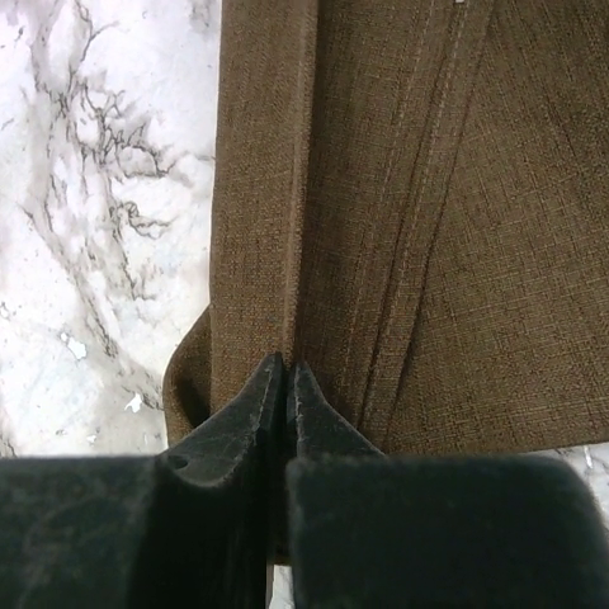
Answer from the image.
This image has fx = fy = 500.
<question>Is the brown napkin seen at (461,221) on the gripper's line, within 1.2 in?
(A) Yes
(B) No</question>
<answer>B</answer>
<question>Camera distance of the brown napkin?
(A) 11.6 in
(B) 6.3 in
(C) 39.1 in
(D) 21.3 in</question>
<answer>B</answer>
